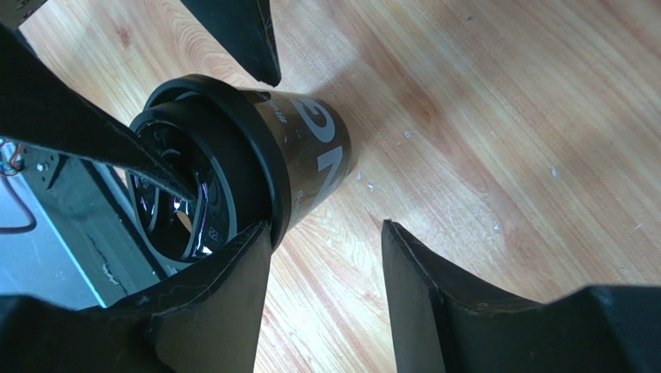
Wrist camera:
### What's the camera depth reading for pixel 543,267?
About 19.5 centimeters.

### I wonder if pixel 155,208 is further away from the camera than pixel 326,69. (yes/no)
No.

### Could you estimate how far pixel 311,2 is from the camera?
About 21.8 centimeters.

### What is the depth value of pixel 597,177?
About 17.3 centimeters.

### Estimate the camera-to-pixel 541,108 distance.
About 17.7 centimeters.

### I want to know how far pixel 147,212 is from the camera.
About 16.0 centimeters.

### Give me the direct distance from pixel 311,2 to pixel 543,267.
About 19.4 centimeters.

